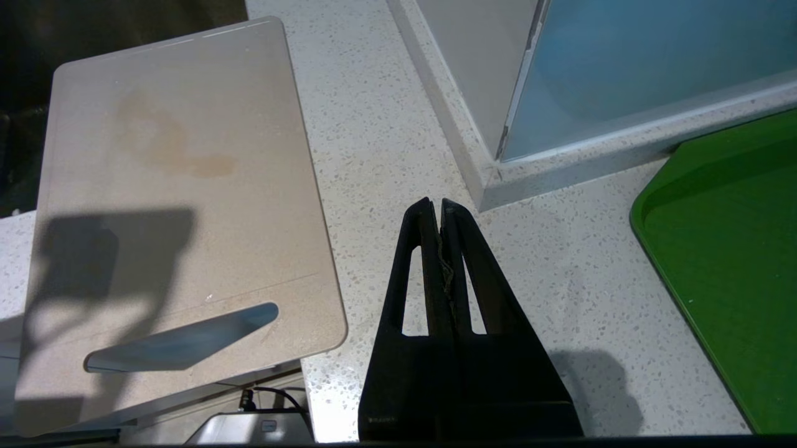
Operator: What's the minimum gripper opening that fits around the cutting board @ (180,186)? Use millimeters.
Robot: Something like 273mm.
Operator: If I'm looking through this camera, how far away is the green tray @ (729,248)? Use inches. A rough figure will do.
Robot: Around 13in.
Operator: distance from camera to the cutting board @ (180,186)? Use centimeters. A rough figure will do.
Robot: Its depth is about 40cm.
